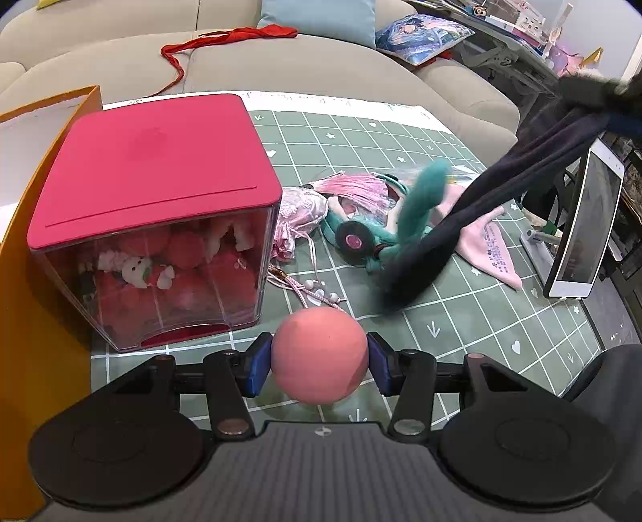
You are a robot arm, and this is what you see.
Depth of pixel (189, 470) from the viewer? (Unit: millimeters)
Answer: 42 millimeters
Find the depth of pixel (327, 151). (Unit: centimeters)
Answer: 35.8 centimeters
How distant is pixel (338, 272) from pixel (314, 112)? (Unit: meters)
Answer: 0.300 meters
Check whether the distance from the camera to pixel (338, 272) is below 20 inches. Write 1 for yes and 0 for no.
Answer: 1
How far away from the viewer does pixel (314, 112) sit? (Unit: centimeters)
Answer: 42.1 centimeters
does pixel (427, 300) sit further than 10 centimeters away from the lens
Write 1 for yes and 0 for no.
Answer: 1
